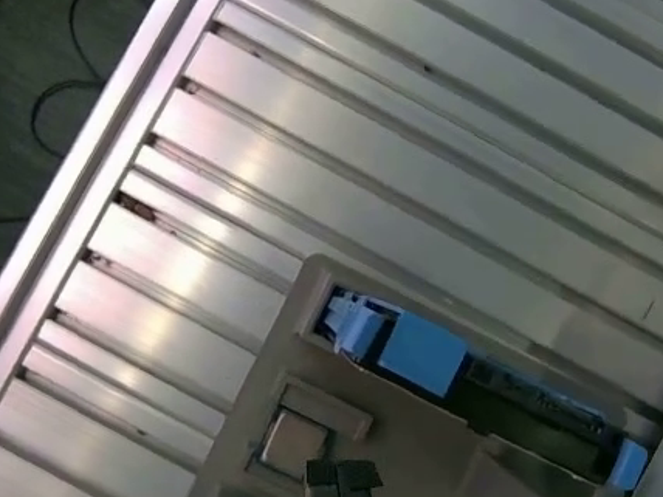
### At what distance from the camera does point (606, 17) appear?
In this image, the depth of point (606, 17) is roughly 39.7 cm.

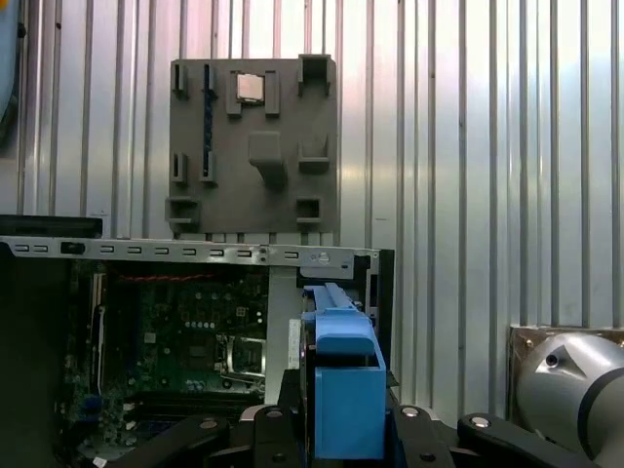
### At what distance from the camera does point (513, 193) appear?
In this image, the depth of point (513, 193) is roughly 49.2 cm.

